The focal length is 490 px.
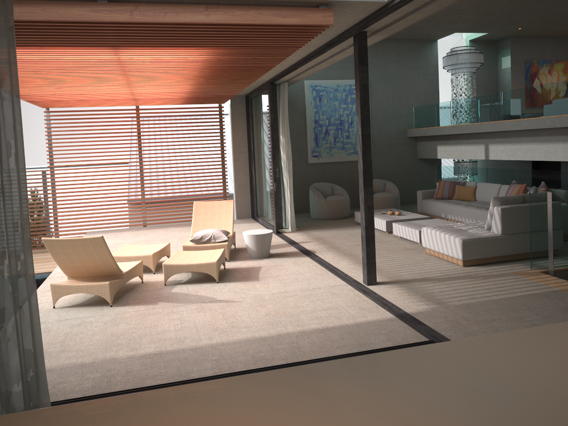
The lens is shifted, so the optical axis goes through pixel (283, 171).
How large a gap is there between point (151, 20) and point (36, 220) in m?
8.95

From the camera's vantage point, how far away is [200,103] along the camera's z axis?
36.9ft

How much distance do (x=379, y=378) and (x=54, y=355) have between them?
11.7 ft

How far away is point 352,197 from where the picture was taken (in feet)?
41.2

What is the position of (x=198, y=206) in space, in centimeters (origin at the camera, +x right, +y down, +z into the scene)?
(-147, 59, 838)

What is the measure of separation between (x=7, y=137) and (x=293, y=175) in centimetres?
928

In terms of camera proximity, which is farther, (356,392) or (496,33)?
(496,33)

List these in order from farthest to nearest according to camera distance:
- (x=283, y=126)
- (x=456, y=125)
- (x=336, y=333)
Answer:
(x=456, y=125) > (x=283, y=126) > (x=336, y=333)

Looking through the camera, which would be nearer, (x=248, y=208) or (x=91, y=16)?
(x=91, y=16)

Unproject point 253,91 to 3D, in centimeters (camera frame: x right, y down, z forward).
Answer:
(-66, -176, 1072)

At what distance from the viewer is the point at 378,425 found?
4.41 feet

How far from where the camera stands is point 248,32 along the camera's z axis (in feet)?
15.1

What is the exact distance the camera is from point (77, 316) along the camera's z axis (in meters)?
5.21

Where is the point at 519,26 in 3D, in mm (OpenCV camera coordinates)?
(5686, -3514, 11837)

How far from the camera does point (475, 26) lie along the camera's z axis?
11607 mm

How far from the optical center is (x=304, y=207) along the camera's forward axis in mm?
12231

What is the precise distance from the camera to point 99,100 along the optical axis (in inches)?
383

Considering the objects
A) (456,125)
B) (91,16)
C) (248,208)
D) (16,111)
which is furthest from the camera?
(248,208)

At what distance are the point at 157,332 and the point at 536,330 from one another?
3.58m

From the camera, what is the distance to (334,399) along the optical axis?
1.49 metres

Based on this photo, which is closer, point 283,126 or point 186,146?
point 283,126

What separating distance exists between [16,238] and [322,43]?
14.1ft

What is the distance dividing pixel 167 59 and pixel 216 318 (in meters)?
2.98
